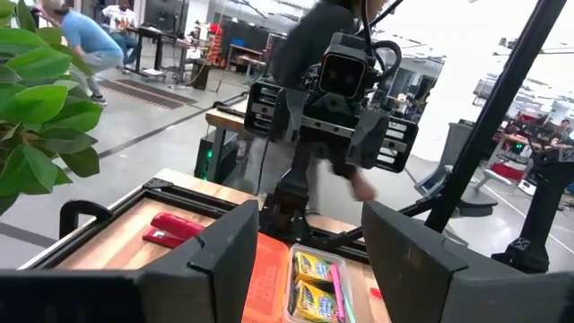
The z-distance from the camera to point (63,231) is 59.7 centimeters.
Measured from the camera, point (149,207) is 72.7 centimeters away.
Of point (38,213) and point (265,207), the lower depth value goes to point (265,207).
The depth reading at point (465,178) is 64.3 centimeters.
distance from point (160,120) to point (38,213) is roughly 228.5 centimeters
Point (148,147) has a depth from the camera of 310.3 centimeters.
